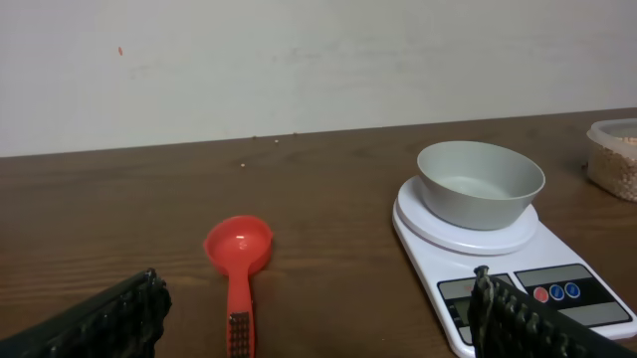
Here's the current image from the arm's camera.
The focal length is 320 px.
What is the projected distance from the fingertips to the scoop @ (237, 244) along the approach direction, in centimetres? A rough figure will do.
21 cm.
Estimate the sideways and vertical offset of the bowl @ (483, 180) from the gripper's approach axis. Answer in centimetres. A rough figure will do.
19 cm to the right, then 9 cm down.
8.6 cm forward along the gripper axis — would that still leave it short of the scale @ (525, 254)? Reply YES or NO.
YES.
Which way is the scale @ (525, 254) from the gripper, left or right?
Right.
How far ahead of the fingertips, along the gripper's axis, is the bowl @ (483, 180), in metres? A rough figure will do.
0.26 m.
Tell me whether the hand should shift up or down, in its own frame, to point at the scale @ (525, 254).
Down.
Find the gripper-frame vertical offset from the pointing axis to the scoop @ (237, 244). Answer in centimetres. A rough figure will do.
14 cm down.
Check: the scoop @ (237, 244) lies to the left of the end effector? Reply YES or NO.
YES.
